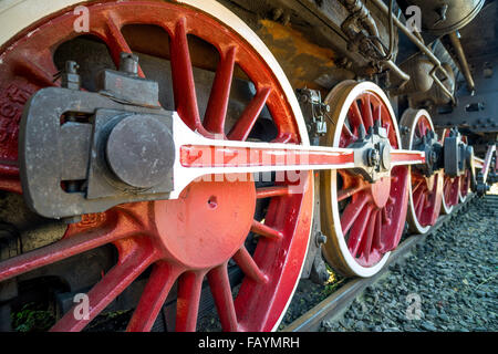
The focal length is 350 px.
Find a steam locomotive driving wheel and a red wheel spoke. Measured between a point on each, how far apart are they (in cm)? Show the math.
Steam locomotive driving wheel: at (359, 196), depth ≈ 233.0 cm
Red wheel spoke: at (184, 77), depth ≈ 126.1 cm
Offset across the image ≈ 106.9 cm
Depth offset = 233.0 − 126.1 = 106.9 cm
Distance = √(offset across the image² + depth offset²) = √(106.9² + 106.9²) = 151.2 cm
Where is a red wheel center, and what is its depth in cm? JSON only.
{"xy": [205, 222], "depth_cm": 129.1}
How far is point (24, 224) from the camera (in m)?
1.174
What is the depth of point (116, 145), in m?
0.886
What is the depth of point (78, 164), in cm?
86.8
